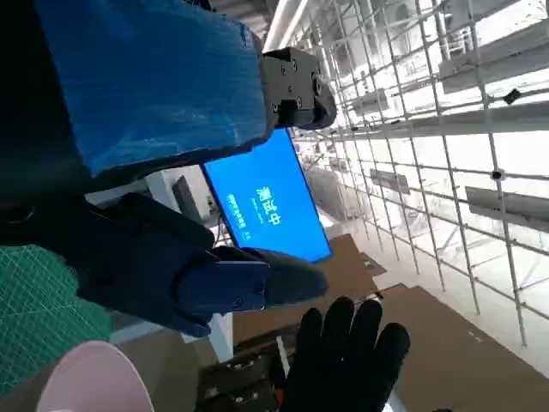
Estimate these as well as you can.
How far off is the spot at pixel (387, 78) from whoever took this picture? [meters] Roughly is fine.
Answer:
Depth: 4.15 meters.
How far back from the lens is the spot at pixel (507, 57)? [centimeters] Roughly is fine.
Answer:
Roughly 241 centimeters.
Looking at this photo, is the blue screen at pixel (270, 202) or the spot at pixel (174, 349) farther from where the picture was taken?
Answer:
the spot at pixel (174, 349)
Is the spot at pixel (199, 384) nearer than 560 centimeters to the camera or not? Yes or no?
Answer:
yes
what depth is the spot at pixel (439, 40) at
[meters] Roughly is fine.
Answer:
About 3.08 meters.
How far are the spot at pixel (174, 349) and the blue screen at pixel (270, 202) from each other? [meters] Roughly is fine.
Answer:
It comes to 1.68 meters.
